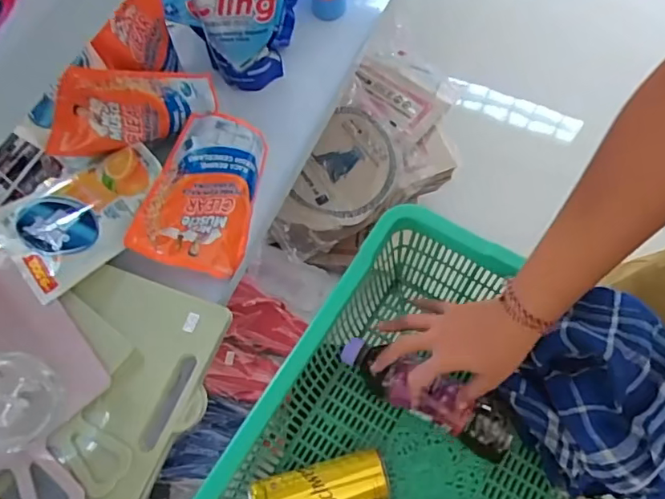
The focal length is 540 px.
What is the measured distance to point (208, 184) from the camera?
2.135 ft

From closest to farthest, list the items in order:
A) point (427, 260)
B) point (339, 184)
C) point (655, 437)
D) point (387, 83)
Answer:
point (655, 437), point (427, 260), point (339, 184), point (387, 83)

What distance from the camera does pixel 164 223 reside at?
2.101ft

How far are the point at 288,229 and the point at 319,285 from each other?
17.4 centimetres

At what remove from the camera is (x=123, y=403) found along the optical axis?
0.56 meters

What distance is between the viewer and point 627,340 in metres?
0.48

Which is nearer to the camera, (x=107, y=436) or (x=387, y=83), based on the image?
(x=107, y=436)

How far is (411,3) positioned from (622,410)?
1.31 meters

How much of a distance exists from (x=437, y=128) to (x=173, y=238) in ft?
2.05

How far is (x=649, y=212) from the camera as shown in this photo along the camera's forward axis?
1.203 feet

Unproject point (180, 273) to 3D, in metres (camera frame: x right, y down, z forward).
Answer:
(-0.174, 0.028, 0.621)

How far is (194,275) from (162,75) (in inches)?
9.40

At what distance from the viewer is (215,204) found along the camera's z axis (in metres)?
0.64

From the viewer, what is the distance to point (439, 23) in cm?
156.9

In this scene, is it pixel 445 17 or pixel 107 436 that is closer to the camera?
pixel 107 436

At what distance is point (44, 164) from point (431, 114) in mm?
673

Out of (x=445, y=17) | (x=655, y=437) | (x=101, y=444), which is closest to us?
(x=655, y=437)

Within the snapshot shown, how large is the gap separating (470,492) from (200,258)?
0.39 meters

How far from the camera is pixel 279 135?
0.89m

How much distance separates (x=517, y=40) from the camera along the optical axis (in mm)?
1631

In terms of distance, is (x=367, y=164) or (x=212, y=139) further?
(x=367, y=164)

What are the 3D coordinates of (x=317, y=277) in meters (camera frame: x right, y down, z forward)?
(-0.030, 0.055, 1.047)

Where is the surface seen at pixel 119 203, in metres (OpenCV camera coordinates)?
(-0.250, -0.054, 0.633)
